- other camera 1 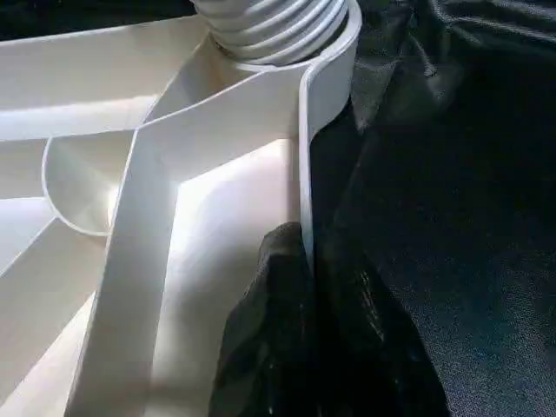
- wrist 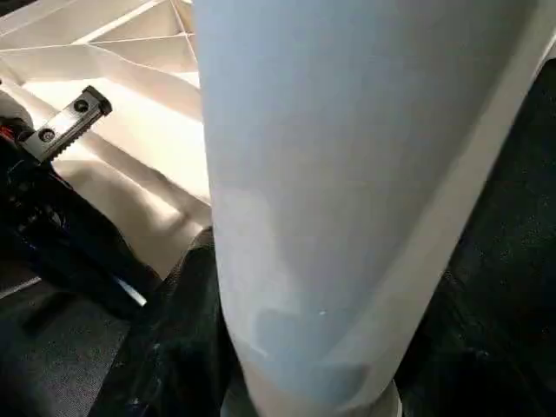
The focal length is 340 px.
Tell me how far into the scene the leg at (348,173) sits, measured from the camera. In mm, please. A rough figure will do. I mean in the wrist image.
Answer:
Roughly 45 mm from the viewpoint.
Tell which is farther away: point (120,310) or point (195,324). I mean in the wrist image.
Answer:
I think point (120,310).
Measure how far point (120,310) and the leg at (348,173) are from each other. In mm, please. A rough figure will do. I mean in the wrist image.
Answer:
It's about 160 mm.
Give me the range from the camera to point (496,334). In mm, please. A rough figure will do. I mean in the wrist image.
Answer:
Its depth is about 64 mm.
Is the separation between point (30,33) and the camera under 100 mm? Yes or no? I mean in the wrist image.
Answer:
no
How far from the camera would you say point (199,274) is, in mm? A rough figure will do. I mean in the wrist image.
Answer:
Somewhere near 75 mm.
